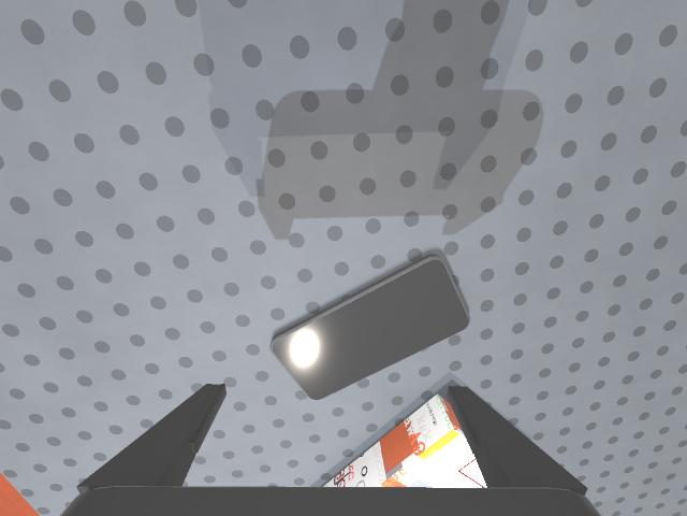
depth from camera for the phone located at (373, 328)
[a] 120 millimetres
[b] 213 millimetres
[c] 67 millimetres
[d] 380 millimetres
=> b
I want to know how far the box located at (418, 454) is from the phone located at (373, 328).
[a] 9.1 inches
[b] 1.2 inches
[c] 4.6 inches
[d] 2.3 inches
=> c
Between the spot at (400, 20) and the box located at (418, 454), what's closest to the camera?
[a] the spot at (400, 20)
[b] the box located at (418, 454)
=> a
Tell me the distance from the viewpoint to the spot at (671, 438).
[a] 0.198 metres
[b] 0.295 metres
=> b
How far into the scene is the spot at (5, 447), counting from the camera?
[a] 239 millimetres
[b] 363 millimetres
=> a
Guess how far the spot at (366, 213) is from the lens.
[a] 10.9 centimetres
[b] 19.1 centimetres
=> b
